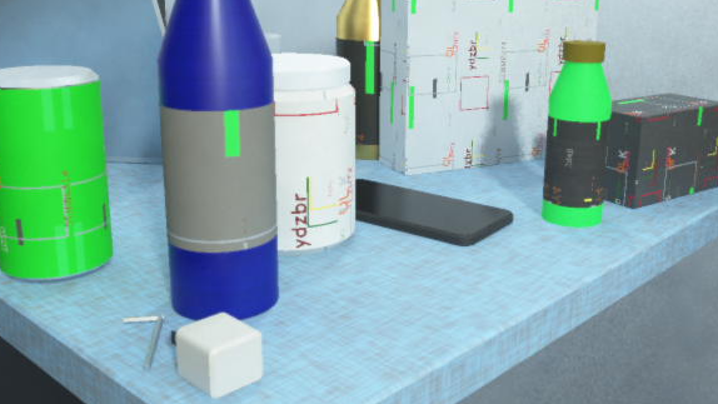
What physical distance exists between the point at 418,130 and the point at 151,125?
23.8 centimetres

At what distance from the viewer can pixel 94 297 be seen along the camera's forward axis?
463 millimetres

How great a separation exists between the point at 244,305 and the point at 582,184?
0.886 ft

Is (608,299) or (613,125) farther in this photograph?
(613,125)

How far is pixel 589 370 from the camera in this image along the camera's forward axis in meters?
1.16

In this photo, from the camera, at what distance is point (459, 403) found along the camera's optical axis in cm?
136.6

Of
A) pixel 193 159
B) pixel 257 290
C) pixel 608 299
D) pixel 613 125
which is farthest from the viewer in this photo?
pixel 613 125

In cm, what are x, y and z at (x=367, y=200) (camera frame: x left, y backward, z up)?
(-0.6, -61.1, 0.1)

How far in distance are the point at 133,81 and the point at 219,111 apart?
12.16 inches

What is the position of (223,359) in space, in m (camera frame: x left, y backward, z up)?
(0.059, -0.353, -0.069)

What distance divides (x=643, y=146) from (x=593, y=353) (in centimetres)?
61.7

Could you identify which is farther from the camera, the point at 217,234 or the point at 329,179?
the point at 329,179

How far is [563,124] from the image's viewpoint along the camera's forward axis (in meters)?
0.56

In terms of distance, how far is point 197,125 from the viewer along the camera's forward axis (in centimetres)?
39.9

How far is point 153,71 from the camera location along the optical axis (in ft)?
2.18

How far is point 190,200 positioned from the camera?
0.41 meters

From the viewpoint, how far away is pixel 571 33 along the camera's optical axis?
2.432ft
